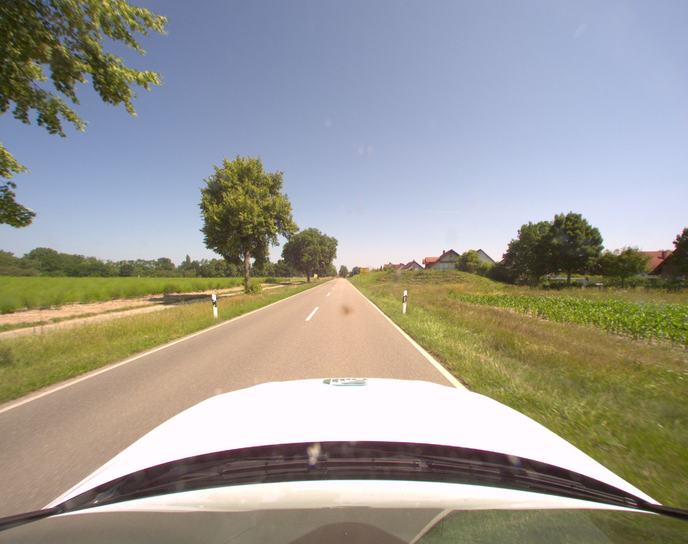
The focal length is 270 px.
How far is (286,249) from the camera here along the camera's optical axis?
189 ft

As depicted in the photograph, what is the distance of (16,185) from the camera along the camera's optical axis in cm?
474

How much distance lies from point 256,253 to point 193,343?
1756cm

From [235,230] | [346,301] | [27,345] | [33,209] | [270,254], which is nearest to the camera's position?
[33,209]

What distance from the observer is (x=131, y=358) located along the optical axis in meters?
5.42

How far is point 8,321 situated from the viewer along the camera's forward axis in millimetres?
11156

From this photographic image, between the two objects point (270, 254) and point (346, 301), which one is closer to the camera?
point (346, 301)

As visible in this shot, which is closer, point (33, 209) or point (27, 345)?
point (33, 209)

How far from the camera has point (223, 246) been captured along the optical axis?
19.7 m

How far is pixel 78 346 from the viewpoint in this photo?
6388mm

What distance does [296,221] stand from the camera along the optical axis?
23600mm

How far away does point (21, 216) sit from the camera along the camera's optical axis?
4.95 meters

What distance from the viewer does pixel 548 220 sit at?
145 ft

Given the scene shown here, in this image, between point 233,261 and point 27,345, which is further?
point 233,261

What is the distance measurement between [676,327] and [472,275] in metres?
40.1

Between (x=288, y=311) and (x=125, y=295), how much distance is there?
19.3 metres

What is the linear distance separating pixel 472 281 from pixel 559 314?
119 feet

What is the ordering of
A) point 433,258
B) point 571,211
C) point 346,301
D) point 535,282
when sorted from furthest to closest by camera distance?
point 433,258, point 535,282, point 571,211, point 346,301

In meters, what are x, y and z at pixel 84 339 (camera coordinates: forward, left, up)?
(6.93, 6.66, -1.71)

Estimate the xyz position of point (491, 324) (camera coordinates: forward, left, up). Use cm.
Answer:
(817, -436, -153)

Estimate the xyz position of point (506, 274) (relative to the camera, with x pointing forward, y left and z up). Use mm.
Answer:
(51811, -30370, -566)

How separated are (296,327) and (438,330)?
13.1 ft

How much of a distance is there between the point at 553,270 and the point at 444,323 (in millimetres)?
42739
